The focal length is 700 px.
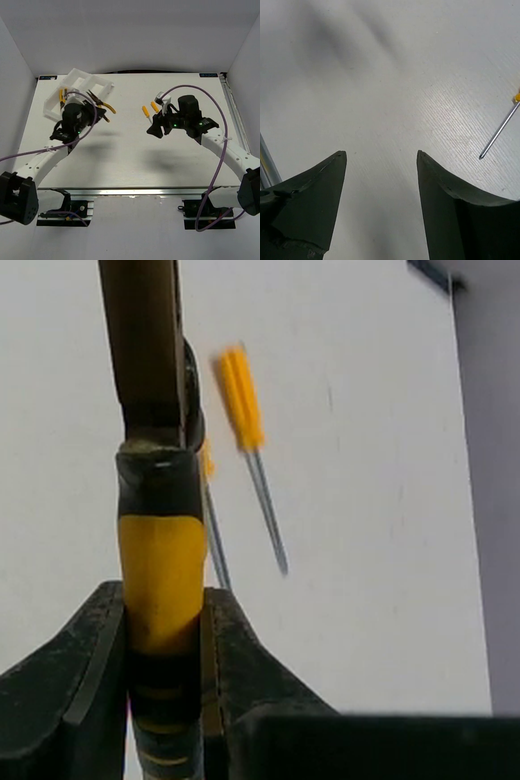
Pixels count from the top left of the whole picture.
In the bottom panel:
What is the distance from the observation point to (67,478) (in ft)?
1.208

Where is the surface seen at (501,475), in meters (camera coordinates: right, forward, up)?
(0.281, 0.851, 0.052)

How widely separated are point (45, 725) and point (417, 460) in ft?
2.150

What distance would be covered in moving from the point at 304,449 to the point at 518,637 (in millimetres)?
417

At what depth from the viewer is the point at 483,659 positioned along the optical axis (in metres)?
0.759

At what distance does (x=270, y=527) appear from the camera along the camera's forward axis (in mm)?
501

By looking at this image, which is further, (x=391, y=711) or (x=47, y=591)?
(x=391, y=711)

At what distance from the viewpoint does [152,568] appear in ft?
0.414

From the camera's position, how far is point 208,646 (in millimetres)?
109

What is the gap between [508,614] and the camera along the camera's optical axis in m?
0.829

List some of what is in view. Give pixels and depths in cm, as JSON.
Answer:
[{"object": "yellow-black pliers", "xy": [161, 561], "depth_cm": 12.6}]

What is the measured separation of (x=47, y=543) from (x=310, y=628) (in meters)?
0.233

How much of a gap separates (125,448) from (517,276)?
0.841m

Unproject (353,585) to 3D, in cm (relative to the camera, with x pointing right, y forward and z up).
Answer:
(7.4, 57.7, -5.4)

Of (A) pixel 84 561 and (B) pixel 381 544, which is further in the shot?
(B) pixel 381 544

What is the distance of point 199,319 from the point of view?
1.549 feet

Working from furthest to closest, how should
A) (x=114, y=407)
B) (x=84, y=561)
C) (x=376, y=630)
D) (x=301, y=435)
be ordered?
(x=376, y=630) → (x=301, y=435) → (x=114, y=407) → (x=84, y=561)

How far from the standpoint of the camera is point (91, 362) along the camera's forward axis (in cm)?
39.2
